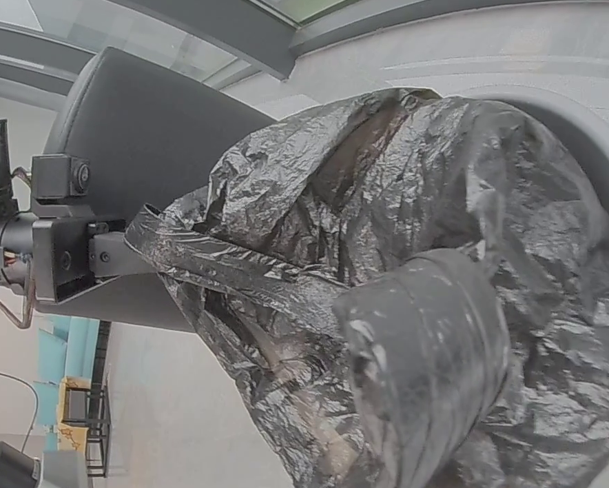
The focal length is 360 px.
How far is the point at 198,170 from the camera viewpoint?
36.2cm

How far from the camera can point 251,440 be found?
0.794m

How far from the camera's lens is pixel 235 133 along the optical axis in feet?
1.286

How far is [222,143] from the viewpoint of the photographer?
0.380 meters
